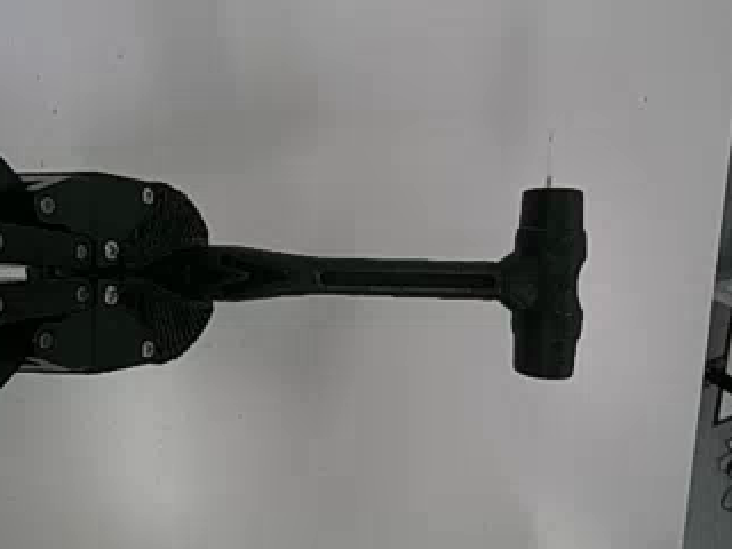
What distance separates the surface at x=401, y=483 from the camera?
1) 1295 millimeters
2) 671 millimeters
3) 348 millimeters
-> 3)
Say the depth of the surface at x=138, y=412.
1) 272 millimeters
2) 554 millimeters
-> 1)
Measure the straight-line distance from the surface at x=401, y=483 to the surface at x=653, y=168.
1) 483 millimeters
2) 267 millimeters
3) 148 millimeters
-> 2)
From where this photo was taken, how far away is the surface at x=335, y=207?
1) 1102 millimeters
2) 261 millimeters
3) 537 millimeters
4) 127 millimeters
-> 2)
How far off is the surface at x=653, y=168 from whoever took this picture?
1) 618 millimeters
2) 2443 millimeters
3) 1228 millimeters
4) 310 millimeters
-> 4)
